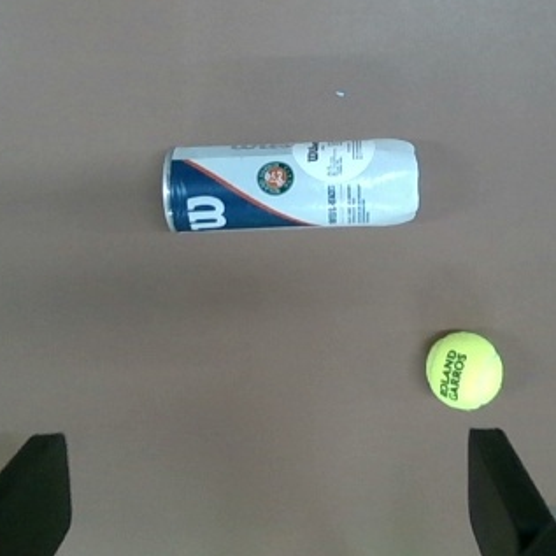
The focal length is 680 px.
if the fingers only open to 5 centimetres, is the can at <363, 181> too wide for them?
yes
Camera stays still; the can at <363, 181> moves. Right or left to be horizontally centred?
left
